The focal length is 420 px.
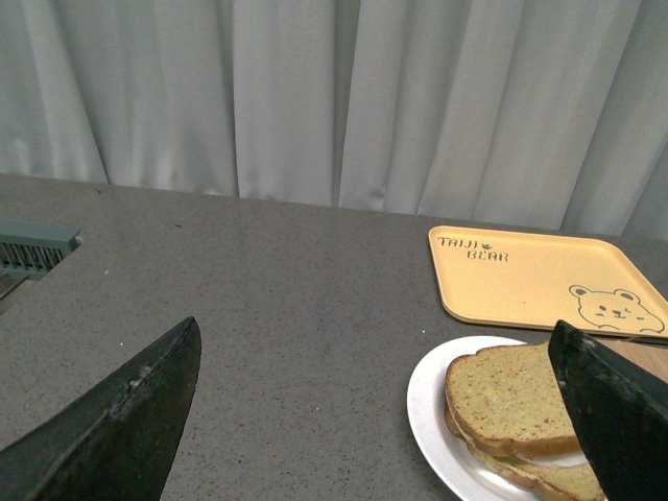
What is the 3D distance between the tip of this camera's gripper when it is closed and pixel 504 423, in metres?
0.282

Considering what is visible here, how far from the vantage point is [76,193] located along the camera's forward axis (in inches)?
29.80

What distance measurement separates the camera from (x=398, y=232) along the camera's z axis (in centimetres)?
70.3

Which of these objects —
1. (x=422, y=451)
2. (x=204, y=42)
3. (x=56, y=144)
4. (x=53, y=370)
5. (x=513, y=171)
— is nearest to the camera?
(x=422, y=451)

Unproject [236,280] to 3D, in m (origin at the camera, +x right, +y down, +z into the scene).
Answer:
(-0.131, 0.032, 0.563)

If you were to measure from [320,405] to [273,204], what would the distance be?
444 mm

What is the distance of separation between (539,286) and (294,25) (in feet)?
1.679

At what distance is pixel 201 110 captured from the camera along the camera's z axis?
686 millimetres

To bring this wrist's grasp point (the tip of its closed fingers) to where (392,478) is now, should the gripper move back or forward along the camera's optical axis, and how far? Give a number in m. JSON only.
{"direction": "forward", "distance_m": 0.243}

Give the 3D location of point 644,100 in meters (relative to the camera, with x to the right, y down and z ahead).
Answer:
(0.460, -0.230, 0.610)

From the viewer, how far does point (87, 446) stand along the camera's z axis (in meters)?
0.061

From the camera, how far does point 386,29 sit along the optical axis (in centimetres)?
58.0

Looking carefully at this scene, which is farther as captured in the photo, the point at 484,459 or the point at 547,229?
the point at 547,229

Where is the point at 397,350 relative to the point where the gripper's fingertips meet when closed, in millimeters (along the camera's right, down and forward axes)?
(63, 84, 369)

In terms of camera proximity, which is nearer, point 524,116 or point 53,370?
point 53,370

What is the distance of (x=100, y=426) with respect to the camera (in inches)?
2.53

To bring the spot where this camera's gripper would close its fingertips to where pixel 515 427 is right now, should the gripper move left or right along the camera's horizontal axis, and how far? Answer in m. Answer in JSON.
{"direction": "right", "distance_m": 0.133}

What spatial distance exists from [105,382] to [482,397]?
341mm

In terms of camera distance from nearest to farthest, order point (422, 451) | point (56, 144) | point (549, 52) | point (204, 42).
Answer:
point (422, 451) < point (549, 52) < point (204, 42) < point (56, 144)

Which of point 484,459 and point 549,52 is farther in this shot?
point 549,52

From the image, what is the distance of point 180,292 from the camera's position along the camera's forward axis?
0.533m

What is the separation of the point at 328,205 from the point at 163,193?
31.0cm

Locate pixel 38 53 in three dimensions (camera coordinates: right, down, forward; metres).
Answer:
(-0.472, -0.324, 0.660)

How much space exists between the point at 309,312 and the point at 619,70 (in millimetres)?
569

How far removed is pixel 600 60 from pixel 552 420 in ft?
1.683

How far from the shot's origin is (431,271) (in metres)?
0.607

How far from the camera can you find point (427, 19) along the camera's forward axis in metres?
0.573
